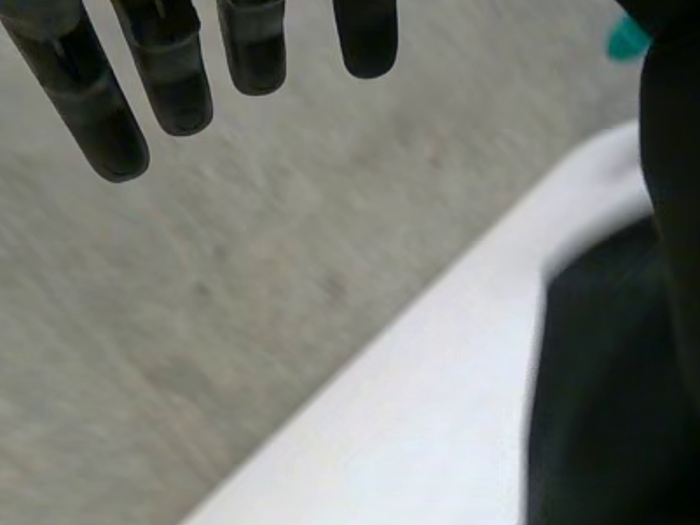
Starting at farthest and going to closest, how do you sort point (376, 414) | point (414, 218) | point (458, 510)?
point (414, 218)
point (376, 414)
point (458, 510)

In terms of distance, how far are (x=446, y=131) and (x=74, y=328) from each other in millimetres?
462

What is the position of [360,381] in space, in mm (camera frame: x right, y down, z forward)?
(10, 112, 637)

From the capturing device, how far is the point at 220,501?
585 millimetres

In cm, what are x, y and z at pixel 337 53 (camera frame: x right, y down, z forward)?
(-1.2, -21.9, 74.7)

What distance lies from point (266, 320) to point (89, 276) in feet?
0.54

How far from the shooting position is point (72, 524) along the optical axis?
0.56m

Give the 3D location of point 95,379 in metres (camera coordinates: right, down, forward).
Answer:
(-0.215, 0.099, 0.583)

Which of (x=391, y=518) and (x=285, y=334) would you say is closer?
(x=391, y=518)

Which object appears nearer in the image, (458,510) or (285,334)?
(458,510)

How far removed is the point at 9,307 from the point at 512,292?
0.42 meters

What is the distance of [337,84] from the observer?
0.74 m

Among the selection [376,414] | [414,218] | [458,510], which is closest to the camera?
[458,510]

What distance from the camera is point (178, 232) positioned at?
2.091ft

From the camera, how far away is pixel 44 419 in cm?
55.9

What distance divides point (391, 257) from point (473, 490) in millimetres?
401

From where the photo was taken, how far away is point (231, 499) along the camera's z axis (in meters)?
0.57

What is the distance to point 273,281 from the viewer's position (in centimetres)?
67.7

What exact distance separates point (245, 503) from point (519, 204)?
493 mm

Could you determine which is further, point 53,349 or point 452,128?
point 452,128

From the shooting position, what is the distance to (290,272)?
0.69 meters

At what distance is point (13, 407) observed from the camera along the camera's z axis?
550 mm

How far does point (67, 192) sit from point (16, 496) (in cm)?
25.1
